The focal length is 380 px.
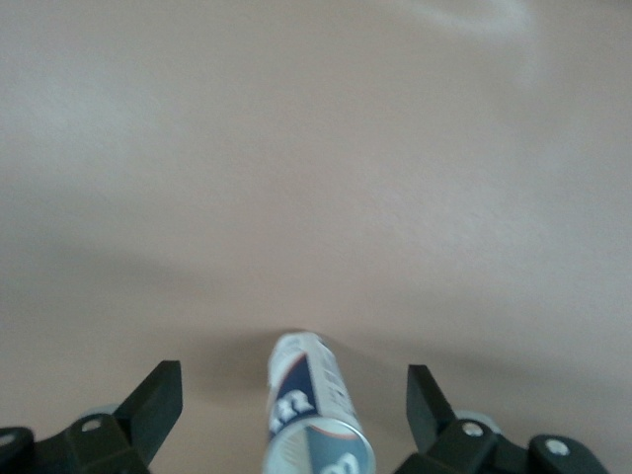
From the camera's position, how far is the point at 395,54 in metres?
0.449

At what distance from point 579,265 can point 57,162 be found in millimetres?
647

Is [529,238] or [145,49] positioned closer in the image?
[145,49]

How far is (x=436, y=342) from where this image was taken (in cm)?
48.7

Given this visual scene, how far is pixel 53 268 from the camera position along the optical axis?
428 mm

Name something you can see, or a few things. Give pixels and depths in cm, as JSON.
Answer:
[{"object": "can", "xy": [311, 405], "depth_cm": 28.4}]

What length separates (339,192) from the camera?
45.7 cm

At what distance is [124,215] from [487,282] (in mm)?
447

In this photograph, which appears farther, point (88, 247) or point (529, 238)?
point (529, 238)

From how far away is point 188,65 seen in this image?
42.5 centimetres

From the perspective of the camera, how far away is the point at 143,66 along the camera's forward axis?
420 mm

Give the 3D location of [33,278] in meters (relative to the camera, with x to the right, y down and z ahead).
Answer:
(-0.322, 0.042, 0.426)

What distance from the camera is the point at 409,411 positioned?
14.6 centimetres

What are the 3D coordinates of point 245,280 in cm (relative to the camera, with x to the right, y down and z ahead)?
(-8.7, 4.7, 45.3)

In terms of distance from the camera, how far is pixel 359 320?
473 millimetres

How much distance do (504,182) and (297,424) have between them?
384 mm

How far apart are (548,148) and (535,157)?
0.020m

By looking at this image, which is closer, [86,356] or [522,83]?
[86,356]
